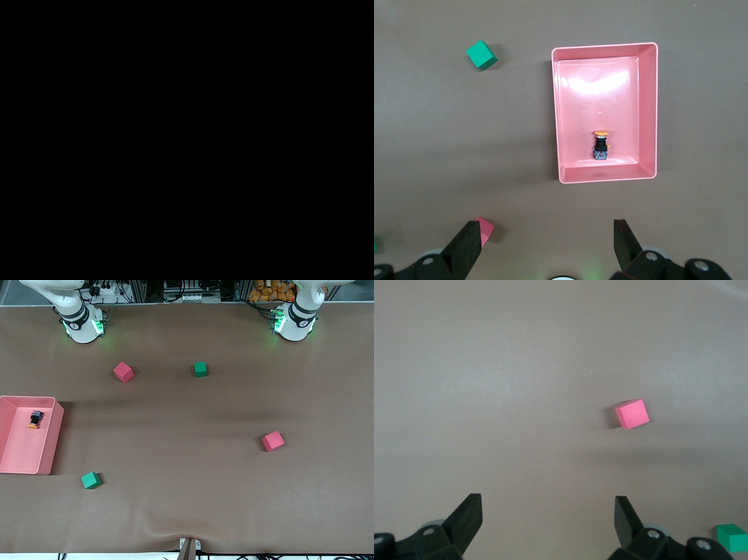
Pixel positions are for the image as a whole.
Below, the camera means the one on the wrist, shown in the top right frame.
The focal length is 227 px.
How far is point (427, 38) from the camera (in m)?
0.592
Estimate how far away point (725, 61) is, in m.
0.604
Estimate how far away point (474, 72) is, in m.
0.608
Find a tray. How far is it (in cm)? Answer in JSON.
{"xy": [647, 110], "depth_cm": 57.7}
